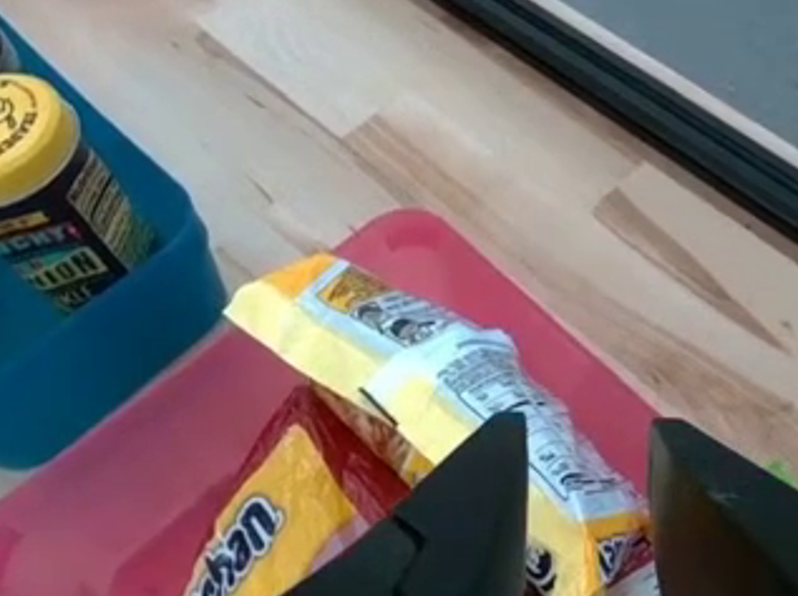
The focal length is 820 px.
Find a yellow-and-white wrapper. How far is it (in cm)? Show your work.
Location: (399, 355)
Edges: (296, 261), (624, 560)
Span in the image = sqrt((624 - 296)^2 + (560 - 261)^2) = 444 px
Actual span: about 11.6 cm
Distance = focal length * actual span / span in the image = 820 * 11.6 / 444 = 21.4 cm
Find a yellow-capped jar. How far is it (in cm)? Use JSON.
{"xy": [6, 164], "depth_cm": 25.2}
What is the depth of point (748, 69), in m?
1.570
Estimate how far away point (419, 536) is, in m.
0.071
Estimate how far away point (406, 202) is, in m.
0.377
